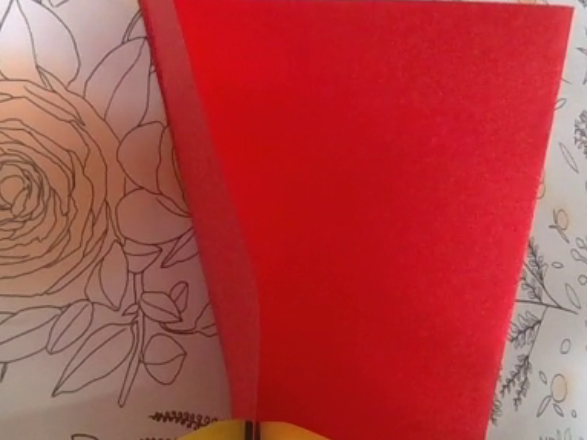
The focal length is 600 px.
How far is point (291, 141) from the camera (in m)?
0.106
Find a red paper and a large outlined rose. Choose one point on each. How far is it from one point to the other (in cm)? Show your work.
Red paper: at (370, 132), depth: about 10.4 cm
Large outlined rose: at (2, 181), depth: about 10.2 cm
Offset in the image plane: about 6.4 cm
Depth offset = 10.4 - 10.2 = 0.2 cm
Total distance = sqrt(offset in the image plane^2 + depth offset^2) = sqrt(6.4^2 + 0.2^2) = 6.4 cm
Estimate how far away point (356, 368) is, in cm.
11.2
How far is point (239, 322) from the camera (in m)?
0.108
